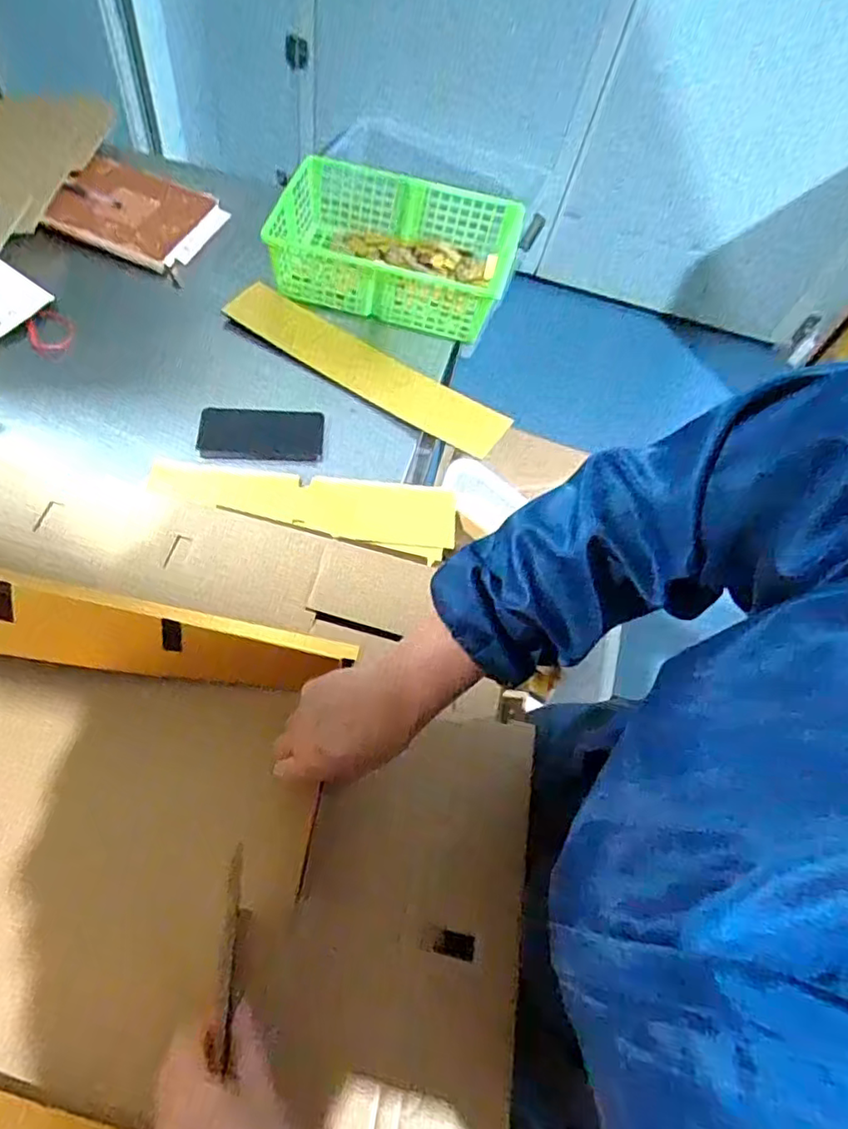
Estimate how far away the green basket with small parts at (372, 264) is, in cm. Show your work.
Edges: (267, 216), (510, 279)
Physical span across the line of sight ≈ 37.2 cm
Span in the image = sqrt((510 - 267)^2 + (279 - 216)^2) = 251 px
Focal length ≈ 610 px
Depth = focal length * physical span / span in the image = 610 * 37.2 / 251 = 90.4 cm
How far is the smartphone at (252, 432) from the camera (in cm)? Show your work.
Edges: (197, 432), (323, 438)
Physical span across the line of sight ≈ 16.4 cm
Span in the image = sqrt((323 - 197)^2 + (438 - 432)^2) = 126 px
Depth = focal length * physical span / span in the image = 610 * 16.4 / 126 = 79.4 cm
